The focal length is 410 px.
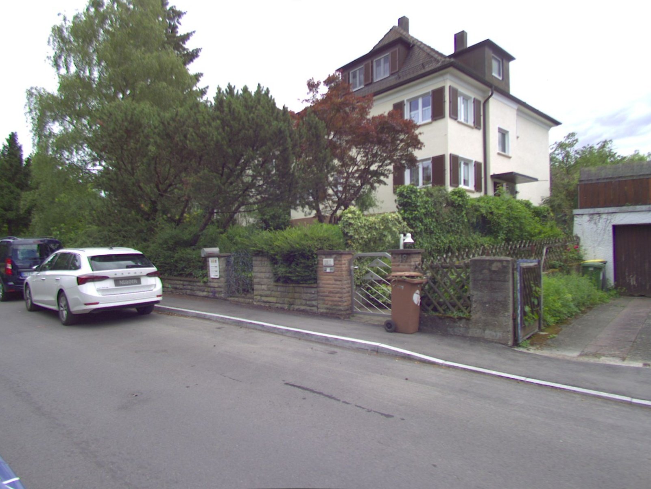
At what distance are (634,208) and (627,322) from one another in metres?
5.26

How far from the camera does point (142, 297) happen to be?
25.2 feet

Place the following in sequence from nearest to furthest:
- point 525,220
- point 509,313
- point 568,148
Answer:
point 509,313
point 525,220
point 568,148

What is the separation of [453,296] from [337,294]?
214 centimetres

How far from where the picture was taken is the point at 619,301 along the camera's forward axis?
1105 cm

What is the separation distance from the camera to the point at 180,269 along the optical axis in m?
11.0

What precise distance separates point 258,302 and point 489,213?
824 cm

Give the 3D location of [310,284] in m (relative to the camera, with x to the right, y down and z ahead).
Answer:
(-0.31, 0.78, 8.24)

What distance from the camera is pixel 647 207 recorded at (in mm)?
11650

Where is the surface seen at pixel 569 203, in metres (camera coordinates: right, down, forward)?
(11.42, -1.89, 19.89)

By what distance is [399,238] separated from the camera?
10037 millimetres

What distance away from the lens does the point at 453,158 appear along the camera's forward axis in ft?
56.3

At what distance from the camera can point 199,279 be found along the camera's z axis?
10555 millimetres

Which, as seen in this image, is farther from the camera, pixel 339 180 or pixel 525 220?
pixel 525 220

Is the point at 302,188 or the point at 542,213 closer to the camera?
the point at 302,188

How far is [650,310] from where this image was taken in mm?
9623

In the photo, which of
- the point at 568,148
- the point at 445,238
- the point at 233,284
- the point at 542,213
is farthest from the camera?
the point at 568,148

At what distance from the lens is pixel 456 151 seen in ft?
57.5

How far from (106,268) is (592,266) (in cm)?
1205

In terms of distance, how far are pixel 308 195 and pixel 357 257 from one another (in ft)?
12.6

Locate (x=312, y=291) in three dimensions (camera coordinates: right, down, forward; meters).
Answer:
(-0.27, 0.91, 8.21)

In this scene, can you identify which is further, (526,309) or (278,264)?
(278,264)

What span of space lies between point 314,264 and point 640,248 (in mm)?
9763
